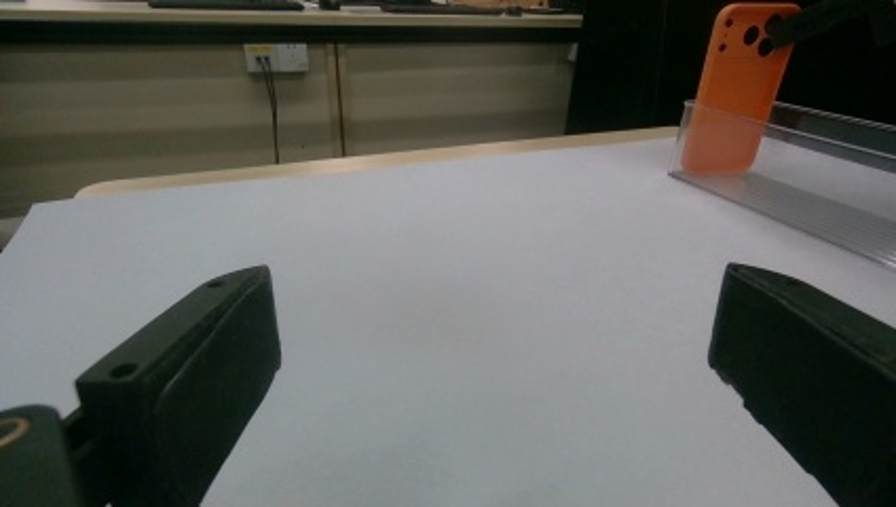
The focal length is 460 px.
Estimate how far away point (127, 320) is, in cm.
24.4
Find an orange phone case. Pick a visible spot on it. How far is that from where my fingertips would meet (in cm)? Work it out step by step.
Where the fingertips would meet: pixel (487, 284), depth: about 11.4 cm
Orange phone case: pixel (744, 64), depth: about 42.1 cm
Ahead = object depth - fingertip depth = 42.1 - 11.4 = 30.7 cm
Right of the fingertips: about 26.5 cm
Down from the fingertips: about -18.3 cm
Distance = sqrt(ahead^2 + right^2 + down^2) = sqrt(30.7^2 + 26.5^2 + (-18.3)^2) = 44.5 cm
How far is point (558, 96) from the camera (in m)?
1.879
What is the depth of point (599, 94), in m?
1.474
